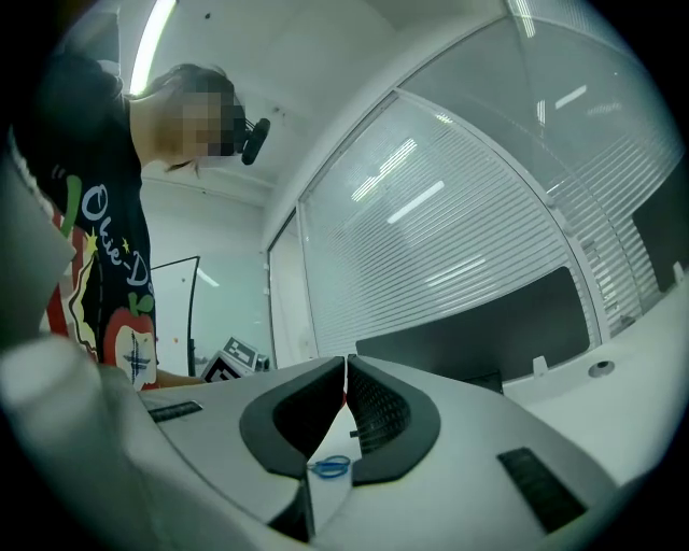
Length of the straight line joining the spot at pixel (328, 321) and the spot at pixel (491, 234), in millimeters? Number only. 834
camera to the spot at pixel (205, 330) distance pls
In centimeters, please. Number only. 123.4
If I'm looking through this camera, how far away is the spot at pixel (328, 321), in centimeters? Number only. 89.3
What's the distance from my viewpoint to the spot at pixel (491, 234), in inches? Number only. 15.4
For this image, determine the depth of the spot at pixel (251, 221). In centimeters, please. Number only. 213.4
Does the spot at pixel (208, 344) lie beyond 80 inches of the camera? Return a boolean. false
